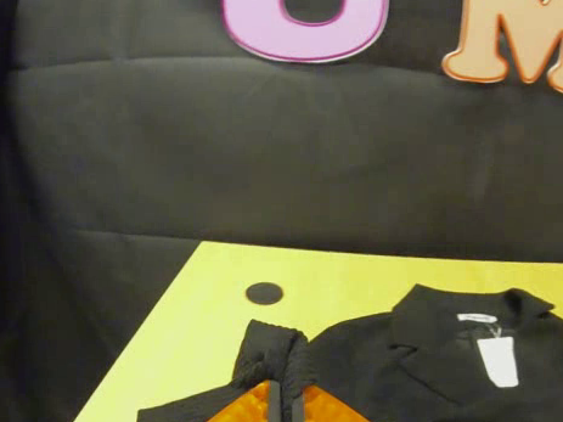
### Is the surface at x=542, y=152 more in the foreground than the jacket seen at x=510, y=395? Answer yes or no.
no

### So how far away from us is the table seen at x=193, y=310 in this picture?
17.9 inches

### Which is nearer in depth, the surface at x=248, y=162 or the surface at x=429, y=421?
the surface at x=429, y=421

